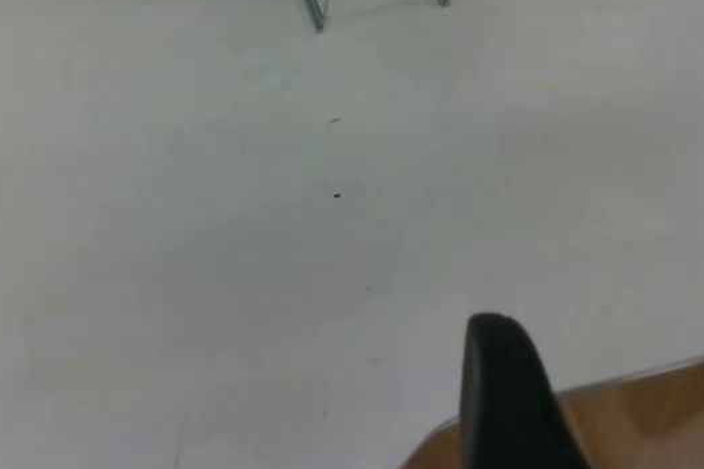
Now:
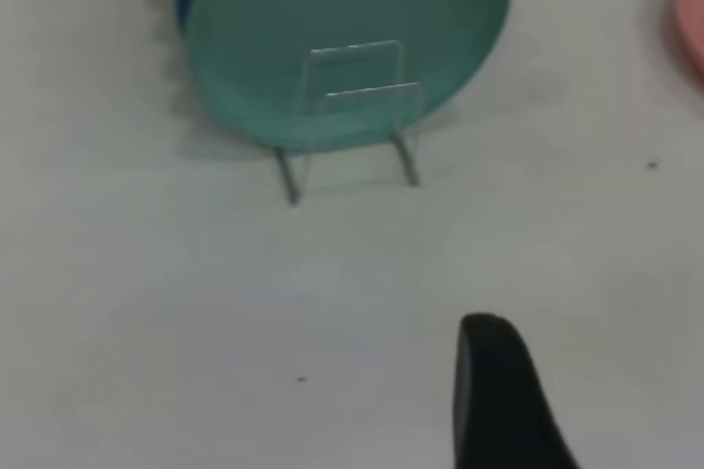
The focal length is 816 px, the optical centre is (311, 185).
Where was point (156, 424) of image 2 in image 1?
[192, 246]
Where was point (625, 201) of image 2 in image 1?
[669, 7]
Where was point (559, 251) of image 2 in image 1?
[597, 62]
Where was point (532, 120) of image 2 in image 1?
out of view
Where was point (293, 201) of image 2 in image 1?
[317, 28]
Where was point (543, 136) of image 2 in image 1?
out of view
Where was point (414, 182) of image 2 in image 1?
[444, 1]
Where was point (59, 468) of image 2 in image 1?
[100, 289]
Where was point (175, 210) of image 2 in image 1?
[197, 43]
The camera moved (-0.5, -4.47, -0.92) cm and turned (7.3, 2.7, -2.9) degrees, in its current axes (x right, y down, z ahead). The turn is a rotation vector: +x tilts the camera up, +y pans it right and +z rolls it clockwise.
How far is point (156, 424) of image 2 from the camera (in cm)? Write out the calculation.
In image 1: (192, 246)
Lens distortion: small
With the camera's turn undone = (192, 246) rotated by (-7.3, -2.7, 2.9) degrees = (144, 346)
Disparity in y = 346 - 424 = -78 px
Pixels from centre = 346 - 185 = 161 px
Depth = (focal length * move down - pixels from centre * move ahead) / disparity = (816 * (-4.47) - 161 * (-0.92)) / (-78) = (-3647.52 - (-148.12)) / (-78) = -3499.4 / (-78) = 44.9 cm
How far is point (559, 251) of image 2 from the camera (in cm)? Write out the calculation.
In image 1: (597, 62)
Lens distortion: small
With the camera's turn undone = (597, 62) rotated by (-7.3, -2.7, 2.9) degrees = (555, 181)
Disparity in y = 181 - 251 = -70 px
Pixels from centre = 181 - 185 = -4 px
Depth = (focal length * move down - pixels from centre * move ahead) / disparity = (816 * (-4.47) - (-4) * (-0.92)) / (-70) = (-3647.52 - 3.68) / (-70) = -3651.2 / (-70) = 52.2 cm
